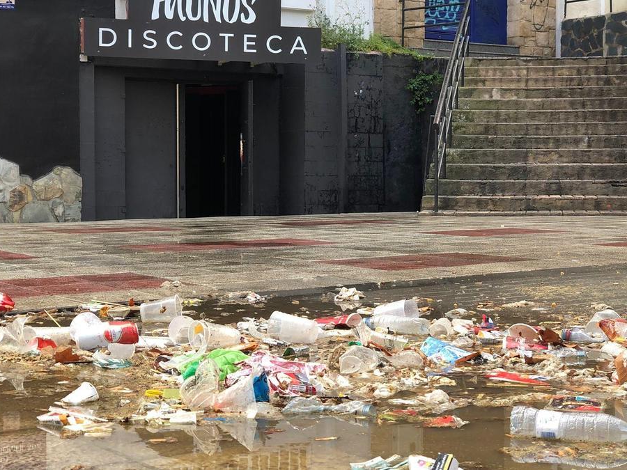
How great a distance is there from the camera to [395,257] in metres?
7.82

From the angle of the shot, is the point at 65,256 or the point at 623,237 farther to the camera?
the point at 623,237

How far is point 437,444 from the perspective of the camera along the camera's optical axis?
257cm

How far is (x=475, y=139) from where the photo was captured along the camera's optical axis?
53.5 ft

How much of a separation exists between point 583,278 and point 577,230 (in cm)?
495

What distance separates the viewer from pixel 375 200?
17490mm

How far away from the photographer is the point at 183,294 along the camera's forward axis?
18.5 ft

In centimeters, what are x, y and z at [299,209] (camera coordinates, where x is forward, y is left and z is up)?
(1677, 25, 44)

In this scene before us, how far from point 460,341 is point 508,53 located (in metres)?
16.5

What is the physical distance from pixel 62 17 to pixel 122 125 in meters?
1.95

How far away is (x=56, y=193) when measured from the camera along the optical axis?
15.0 meters

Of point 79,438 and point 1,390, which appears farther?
point 1,390

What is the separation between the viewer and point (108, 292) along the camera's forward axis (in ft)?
18.4

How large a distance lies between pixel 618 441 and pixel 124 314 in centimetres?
298

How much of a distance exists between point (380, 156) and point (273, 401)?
14.6 m

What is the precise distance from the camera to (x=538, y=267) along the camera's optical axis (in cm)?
714

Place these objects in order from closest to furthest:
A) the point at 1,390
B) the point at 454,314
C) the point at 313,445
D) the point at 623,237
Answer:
the point at 313,445
the point at 1,390
the point at 454,314
the point at 623,237

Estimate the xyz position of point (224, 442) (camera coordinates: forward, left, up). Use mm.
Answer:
(2571, 235, -548)

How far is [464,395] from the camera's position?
3.18 meters

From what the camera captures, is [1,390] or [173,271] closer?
[1,390]

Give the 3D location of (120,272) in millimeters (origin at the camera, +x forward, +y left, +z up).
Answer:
(6708, 1335, -260)

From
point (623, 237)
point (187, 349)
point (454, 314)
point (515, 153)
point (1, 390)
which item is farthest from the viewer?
point (515, 153)

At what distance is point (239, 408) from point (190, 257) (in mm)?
5028
